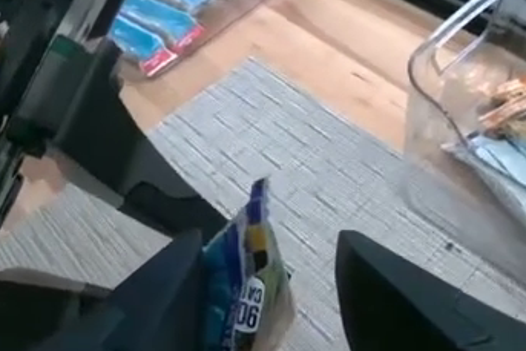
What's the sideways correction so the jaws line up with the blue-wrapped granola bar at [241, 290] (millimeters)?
left by 7 millimeters
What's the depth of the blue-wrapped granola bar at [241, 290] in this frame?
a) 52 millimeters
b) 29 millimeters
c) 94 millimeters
c) 94 millimeters
